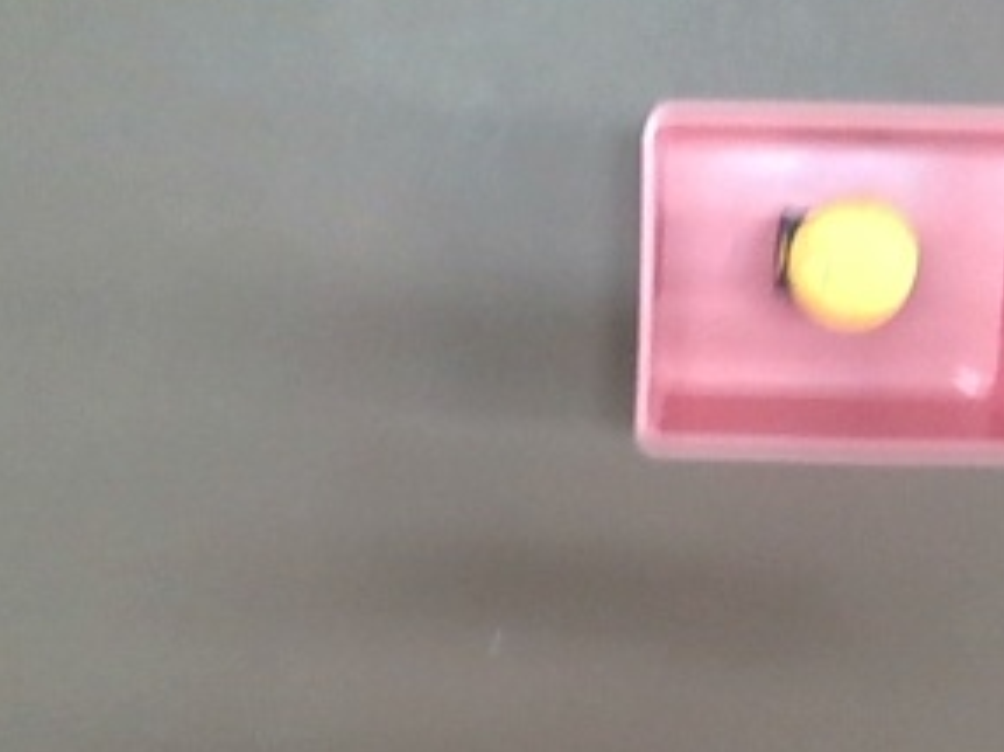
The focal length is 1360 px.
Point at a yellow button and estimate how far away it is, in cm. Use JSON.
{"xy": [848, 257], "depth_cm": 41.6}
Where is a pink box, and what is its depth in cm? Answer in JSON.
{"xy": [970, 379], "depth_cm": 50.5}
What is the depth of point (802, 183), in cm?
49.2
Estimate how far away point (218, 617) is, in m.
0.534
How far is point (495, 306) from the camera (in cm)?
50.6
